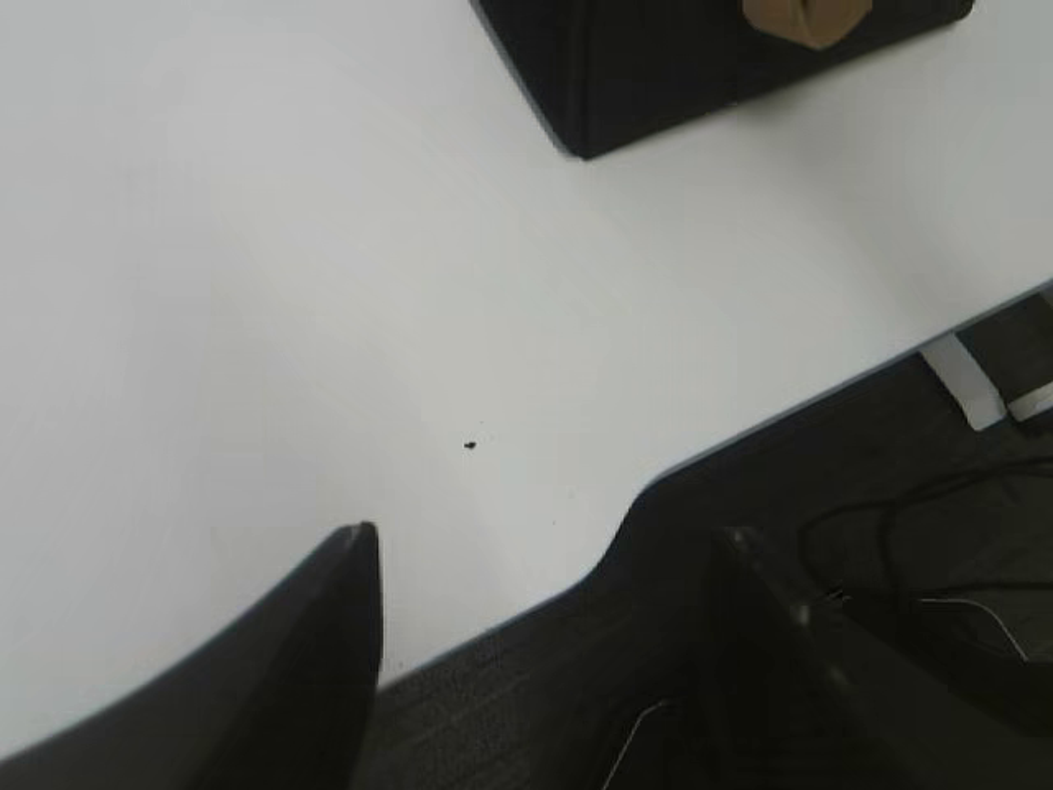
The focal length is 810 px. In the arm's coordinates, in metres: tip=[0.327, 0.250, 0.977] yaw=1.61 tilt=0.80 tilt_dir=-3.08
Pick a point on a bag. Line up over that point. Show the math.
Bag: at (657, 65)
Where the gripper would land: (552, 726)
Error right in the picture ≈ 0.051 m
Error up in the picture ≈ 0.259 m
Picture right, in the arm's axes = (cos(yaw), sin(yaw)) = (cos(1.61), sin(1.61)) = (-0.039, 0.999)
Picture up, in the arm's axes = (-sin(yaw), cos(yaw)) = (-0.999, -0.039)
Move = error right × picture right + error up × picture up = 0.051 × (-0.039, 0.999) + 0.259 × (-0.999, -0.039) = (-0.261, 0.041) m
Target = tip + move = (0.327, 0.250) + (-0.261, 0.041) = (0.066, 0.291) m
Distance to move = √((-0.261)² + 0.041²) = 0.264 m
Already lined up (within 0.02 m)? 0.264 ≥ 0.02, so no
